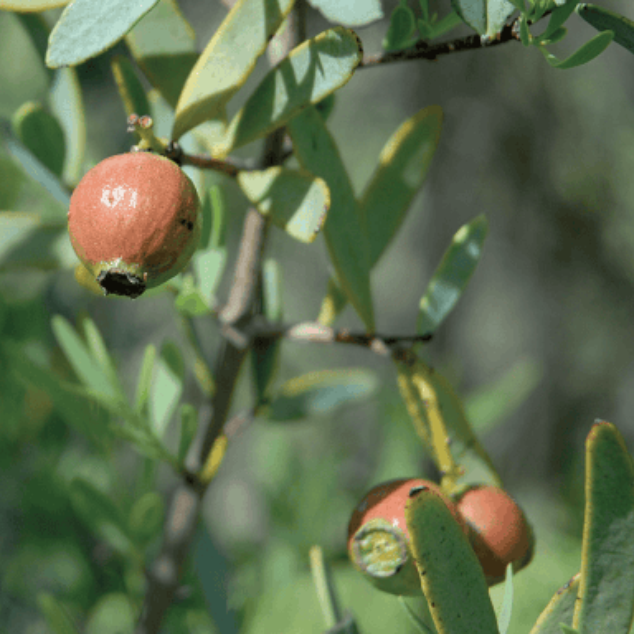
> What's the grasp width for the red round fruit at 134,222 (m)?
About 0.019 m, judging by the image.
> What's the grasp width for the thin stem at 443,48 (m)?
About 0.002 m, judging by the image.
> Of the thin stem at 443,48 and the brown branch at 337,335, which is a longer way from the camera?
The brown branch, I'd say.
> Estimate how far from the lens the green leaf at 340,212 is. Report lengths in m.
0.171 m or so.
> Can you tell how far the red round fruit at 134,222 is from the camera (m)?
I'd say 0.135 m.
> Measure longest side of the brown branch at 337,335. Report lengths in m.
I make the brown branch at 337,335 about 0.031 m.
